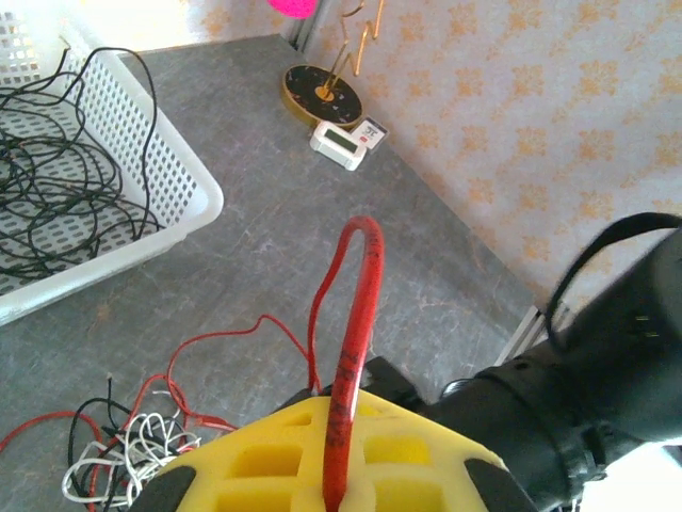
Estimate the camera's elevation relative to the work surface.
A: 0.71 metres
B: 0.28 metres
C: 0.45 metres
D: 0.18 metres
C
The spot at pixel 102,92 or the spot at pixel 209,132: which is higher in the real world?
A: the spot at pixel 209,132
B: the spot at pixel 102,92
B
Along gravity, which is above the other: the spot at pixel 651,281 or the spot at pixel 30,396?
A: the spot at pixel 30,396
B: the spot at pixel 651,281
B
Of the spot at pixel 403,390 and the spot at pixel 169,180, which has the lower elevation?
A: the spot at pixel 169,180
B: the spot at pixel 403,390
A
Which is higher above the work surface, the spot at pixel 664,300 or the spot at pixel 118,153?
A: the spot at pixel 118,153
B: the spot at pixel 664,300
B
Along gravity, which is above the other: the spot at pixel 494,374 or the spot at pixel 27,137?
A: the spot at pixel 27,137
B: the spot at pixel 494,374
B
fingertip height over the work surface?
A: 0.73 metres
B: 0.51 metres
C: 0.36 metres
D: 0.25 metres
C
